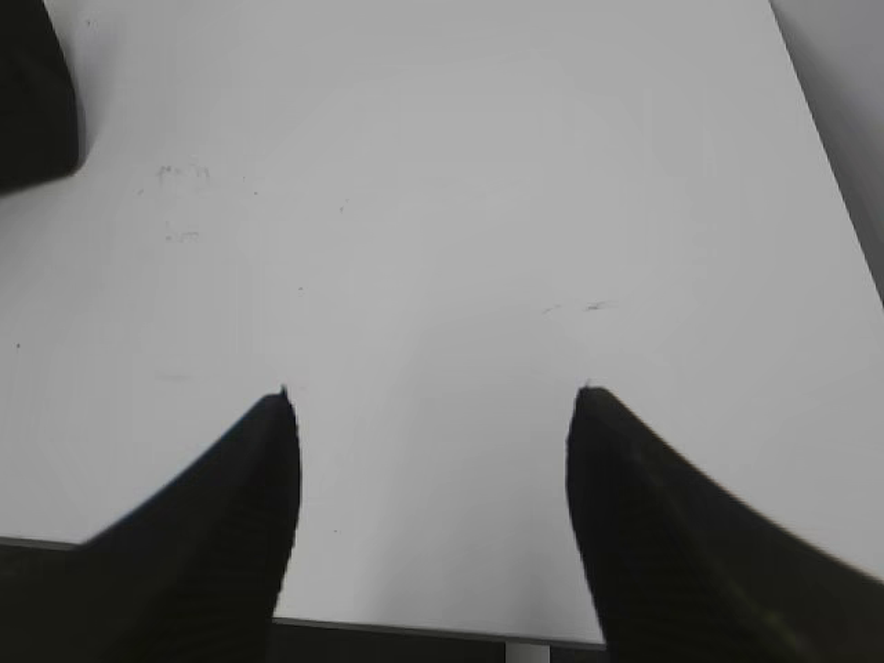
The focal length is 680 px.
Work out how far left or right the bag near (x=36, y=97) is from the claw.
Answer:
Left: 22.6 cm
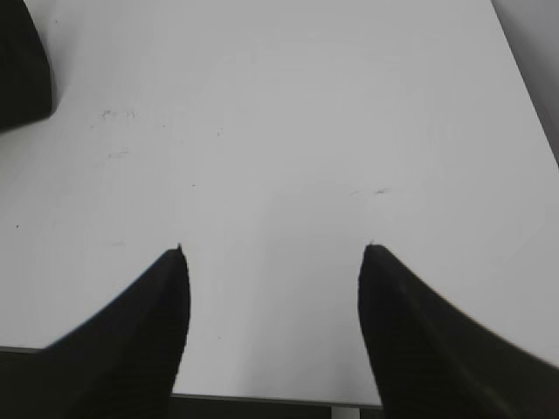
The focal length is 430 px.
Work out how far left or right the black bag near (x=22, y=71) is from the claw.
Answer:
Left: 22.7 cm
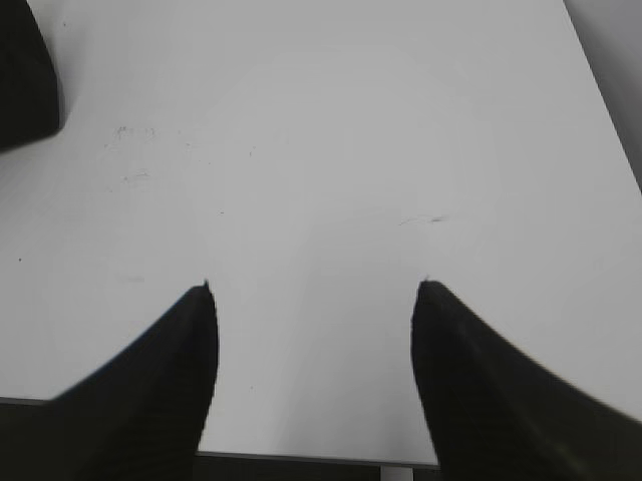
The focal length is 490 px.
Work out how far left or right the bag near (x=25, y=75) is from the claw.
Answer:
Left: 22.7 cm
